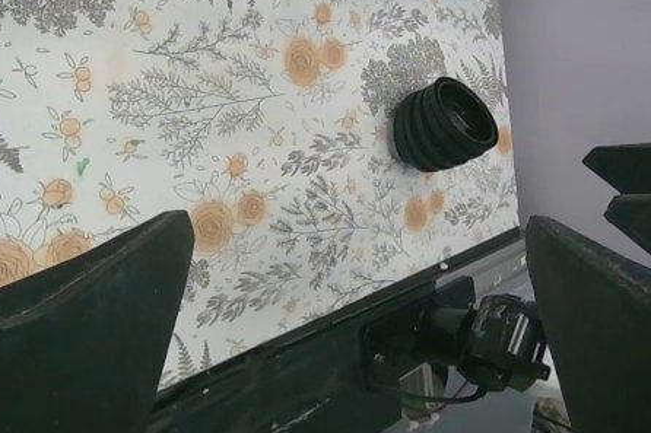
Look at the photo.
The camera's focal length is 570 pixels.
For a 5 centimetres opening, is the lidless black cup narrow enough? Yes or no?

No.

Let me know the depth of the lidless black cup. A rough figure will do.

Looks like 57 centimetres.

